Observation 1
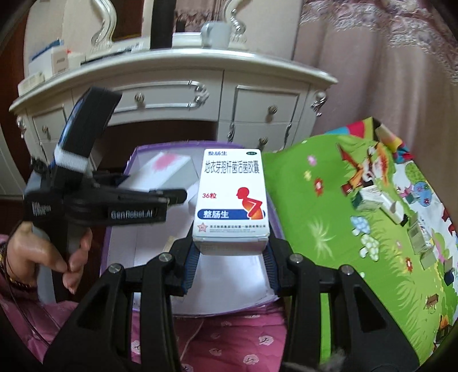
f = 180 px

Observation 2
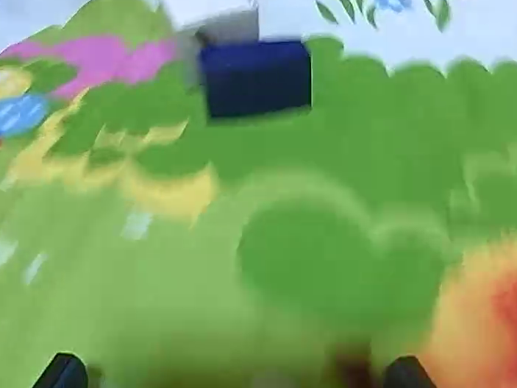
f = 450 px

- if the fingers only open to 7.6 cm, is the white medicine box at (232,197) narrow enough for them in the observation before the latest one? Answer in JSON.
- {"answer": true}
